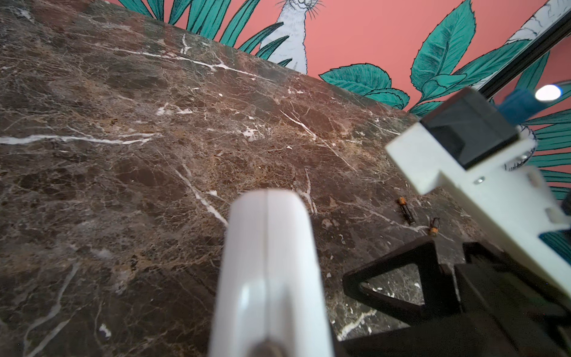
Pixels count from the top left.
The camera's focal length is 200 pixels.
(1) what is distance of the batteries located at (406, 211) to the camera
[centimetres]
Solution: 34.2 cm
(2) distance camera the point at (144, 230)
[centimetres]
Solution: 17.7 cm
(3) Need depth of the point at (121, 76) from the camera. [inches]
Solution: 10.2 in
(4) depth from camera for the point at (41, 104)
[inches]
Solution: 7.8 in
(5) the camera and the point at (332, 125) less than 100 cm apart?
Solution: yes
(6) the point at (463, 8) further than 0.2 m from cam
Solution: yes
